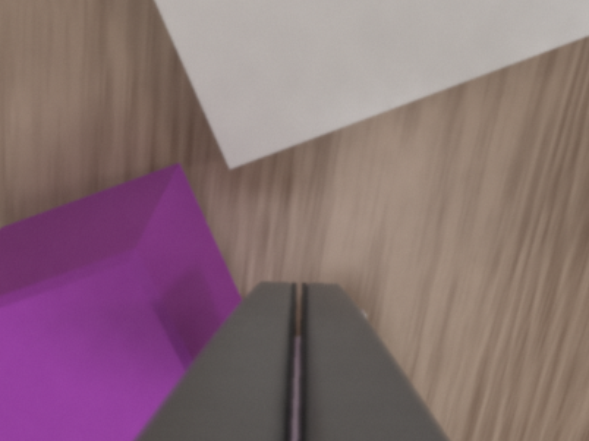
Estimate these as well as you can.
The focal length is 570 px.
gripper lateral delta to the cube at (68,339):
3.8 centimeters to the left
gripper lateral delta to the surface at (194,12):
2.2 centimeters to the left
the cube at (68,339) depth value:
9.6 centimeters
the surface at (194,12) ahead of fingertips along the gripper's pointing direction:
2.7 centimeters
